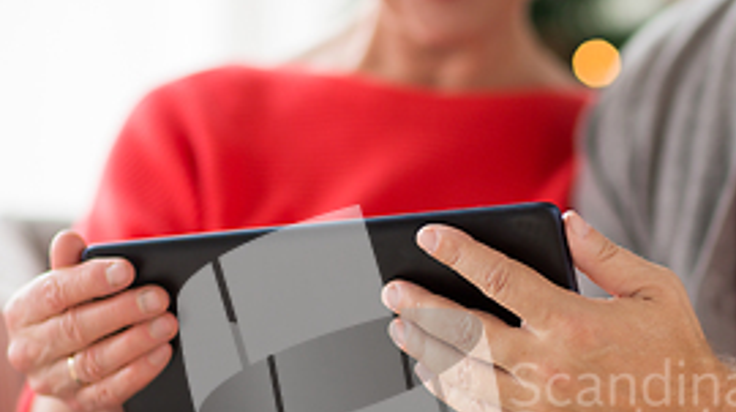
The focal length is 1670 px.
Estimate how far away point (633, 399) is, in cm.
82.4
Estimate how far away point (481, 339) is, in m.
0.839
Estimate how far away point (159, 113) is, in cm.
123.4
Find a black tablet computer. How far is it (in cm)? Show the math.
Location: (320, 369)
Edges: (129, 402), (571, 287)
Size in the image = √((571 − 129)² + (402 − 287)²) = 457 px
Actual size ≈ 25.1 cm
Distance from the camera = focal length × actual size / size in the image = 1670 × 25.1 / 457 = 91.7 cm
